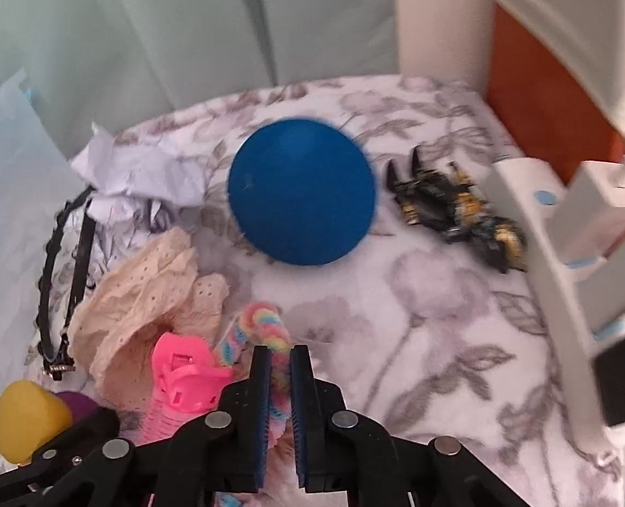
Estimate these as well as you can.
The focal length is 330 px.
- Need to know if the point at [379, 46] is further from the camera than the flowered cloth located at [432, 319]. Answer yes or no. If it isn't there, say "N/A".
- yes
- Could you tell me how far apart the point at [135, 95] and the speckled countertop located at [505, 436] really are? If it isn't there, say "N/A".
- N/A
